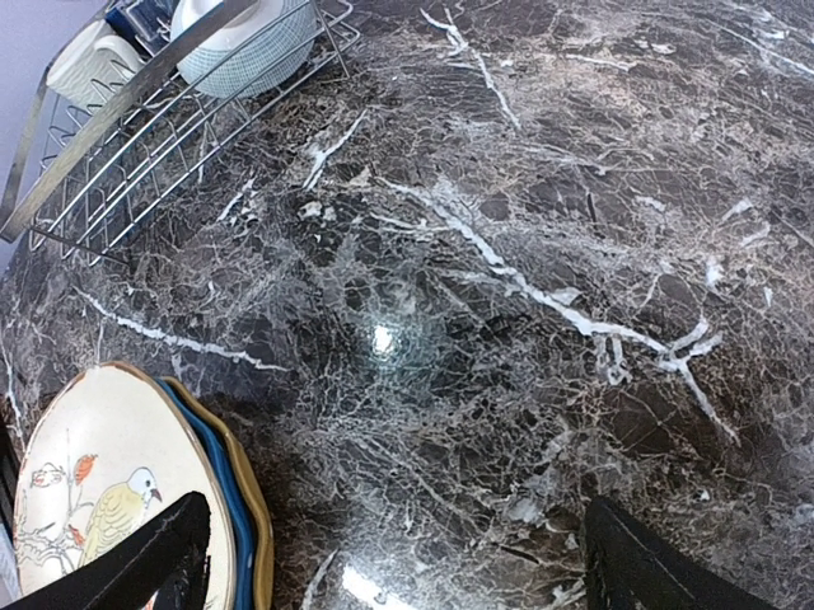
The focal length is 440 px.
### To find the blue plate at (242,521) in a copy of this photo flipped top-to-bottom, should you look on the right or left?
left

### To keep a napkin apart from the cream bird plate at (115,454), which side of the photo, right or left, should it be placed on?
right

